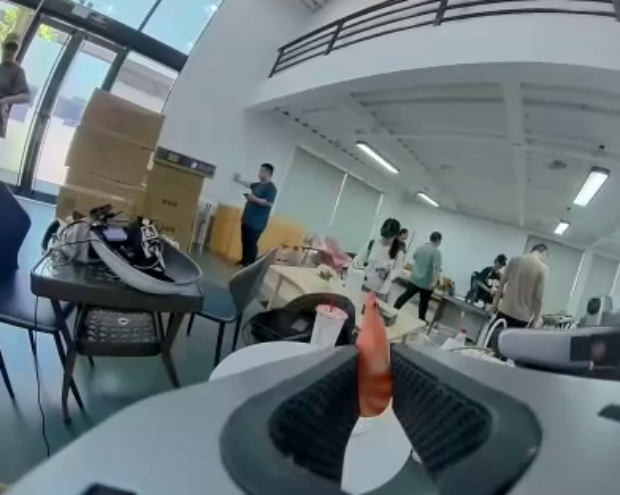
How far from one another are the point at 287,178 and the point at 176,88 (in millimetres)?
2433

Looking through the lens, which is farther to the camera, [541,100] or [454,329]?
[454,329]

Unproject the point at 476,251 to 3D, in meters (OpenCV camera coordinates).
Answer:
(3.516, 0.150, 4.289)

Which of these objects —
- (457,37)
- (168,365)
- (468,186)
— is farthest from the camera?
(468,186)

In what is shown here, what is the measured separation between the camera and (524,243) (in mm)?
3592

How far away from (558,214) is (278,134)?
18.251 feet

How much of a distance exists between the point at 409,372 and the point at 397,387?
0.63 inches

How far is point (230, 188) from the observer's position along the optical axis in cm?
399.3

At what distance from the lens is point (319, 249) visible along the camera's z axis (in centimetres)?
459.8

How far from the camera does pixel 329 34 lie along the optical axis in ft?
8.281

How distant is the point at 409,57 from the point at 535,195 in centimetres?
336.9

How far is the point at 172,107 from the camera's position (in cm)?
312.3

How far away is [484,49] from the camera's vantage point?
37.98 inches

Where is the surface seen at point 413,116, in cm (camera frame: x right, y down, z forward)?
(122.0, -163.3, 248.8)

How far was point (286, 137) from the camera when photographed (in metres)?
4.236

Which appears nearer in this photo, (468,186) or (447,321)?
(447,321)

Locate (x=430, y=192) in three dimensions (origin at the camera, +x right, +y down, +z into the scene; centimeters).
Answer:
(250.1, -114.4, 446.5)

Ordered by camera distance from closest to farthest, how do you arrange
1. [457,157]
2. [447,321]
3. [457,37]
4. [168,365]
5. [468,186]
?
1. [168,365]
2. [457,37]
3. [457,157]
4. [447,321]
5. [468,186]

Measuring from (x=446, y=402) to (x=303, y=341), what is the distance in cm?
98.0

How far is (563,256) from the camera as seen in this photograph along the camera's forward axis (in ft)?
10.772

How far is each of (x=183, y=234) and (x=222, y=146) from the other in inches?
71.52

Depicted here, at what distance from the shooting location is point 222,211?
3.927 meters

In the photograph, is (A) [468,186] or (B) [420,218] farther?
(B) [420,218]
